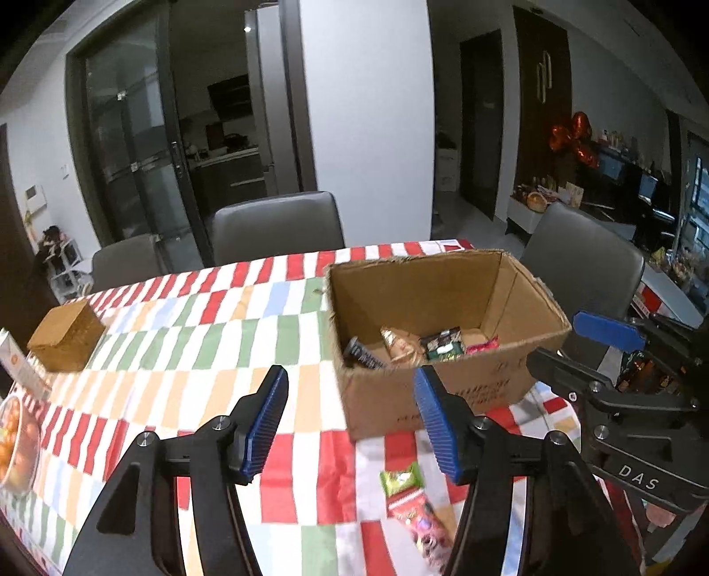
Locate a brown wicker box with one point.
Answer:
(67,339)

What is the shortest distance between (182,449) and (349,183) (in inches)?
52.97

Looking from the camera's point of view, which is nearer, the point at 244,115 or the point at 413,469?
the point at 413,469

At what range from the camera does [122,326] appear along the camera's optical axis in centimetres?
47.5

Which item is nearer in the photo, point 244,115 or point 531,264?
point 531,264

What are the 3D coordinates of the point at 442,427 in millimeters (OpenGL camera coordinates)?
(30, -42, -80)

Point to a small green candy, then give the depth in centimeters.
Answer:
(401,476), 23.8 centimeters

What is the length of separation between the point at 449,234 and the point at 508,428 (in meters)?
2.231

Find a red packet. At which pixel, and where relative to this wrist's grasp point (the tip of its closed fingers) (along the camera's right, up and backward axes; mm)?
[417, 519], offset (66, -181, -70)

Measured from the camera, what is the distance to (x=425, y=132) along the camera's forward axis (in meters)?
1.102

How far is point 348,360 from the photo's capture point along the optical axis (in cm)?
36.5

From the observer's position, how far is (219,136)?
2.780 m

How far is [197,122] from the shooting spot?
2.575m

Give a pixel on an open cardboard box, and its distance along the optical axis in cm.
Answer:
[473, 379], 21.7 cm

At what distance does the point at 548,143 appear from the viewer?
1657mm

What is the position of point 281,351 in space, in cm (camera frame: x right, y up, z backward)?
(-10.8, -7.6, -40.6)

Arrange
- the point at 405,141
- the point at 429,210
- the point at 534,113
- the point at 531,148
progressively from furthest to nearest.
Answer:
1. the point at 531,148
2. the point at 534,113
3. the point at 429,210
4. the point at 405,141

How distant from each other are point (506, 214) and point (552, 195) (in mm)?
513

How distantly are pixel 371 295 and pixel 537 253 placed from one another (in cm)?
64.9

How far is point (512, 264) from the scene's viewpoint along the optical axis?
0.963 feet

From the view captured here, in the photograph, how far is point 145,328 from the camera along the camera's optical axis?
0.463 metres

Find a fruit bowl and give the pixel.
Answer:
[16, 443]
